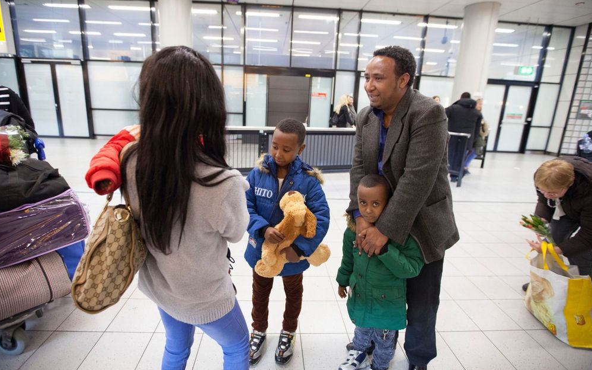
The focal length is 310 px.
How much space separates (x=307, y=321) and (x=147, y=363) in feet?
3.28

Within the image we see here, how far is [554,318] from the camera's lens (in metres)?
2.05

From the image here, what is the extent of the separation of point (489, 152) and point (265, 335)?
11.1 m

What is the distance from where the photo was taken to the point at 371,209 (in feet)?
4.52

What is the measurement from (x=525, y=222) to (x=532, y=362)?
0.90m

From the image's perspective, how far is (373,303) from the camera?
1.53 m

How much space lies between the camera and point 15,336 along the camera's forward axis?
1774mm

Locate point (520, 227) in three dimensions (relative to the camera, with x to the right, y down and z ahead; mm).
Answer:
(2907, 551, 4106)

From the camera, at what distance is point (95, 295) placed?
92 cm

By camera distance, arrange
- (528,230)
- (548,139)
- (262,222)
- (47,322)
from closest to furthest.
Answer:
(262,222) < (47,322) < (528,230) < (548,139)

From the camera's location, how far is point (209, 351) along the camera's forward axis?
1859 mm

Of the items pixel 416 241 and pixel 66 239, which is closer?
pixel 416 241

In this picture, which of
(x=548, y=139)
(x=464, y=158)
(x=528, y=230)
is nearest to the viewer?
(x=528, y=230)

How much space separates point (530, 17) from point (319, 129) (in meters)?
7.84

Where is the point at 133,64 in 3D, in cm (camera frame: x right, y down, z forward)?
(-460, -339, 886)

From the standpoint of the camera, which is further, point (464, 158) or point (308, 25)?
point (308, 25)

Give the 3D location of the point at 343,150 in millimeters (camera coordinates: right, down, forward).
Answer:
(929, -667, 6173)

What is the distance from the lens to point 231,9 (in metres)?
8.75

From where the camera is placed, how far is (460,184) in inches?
235

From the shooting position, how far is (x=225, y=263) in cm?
117

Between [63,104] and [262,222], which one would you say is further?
[63,104]

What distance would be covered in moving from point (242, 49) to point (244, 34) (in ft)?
1.30

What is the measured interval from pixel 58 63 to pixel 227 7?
4868mm
